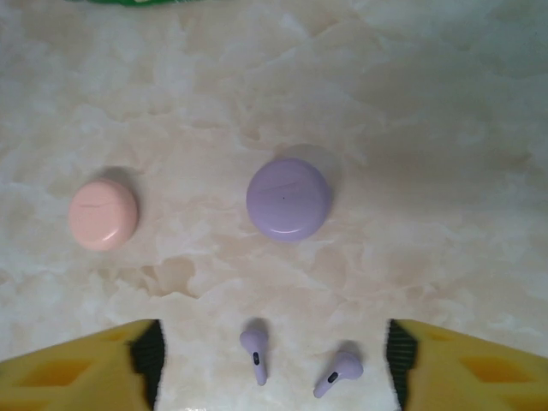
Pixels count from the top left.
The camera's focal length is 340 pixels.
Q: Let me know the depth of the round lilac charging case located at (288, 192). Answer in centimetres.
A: 19.0 centimetres
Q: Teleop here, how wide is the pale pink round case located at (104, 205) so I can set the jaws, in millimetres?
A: 47 millimetres
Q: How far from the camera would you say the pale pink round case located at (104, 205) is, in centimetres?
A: 21.9 centimetres
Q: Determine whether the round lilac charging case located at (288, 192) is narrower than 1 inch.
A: No
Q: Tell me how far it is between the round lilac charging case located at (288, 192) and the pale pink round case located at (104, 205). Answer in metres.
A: 0.123 metres
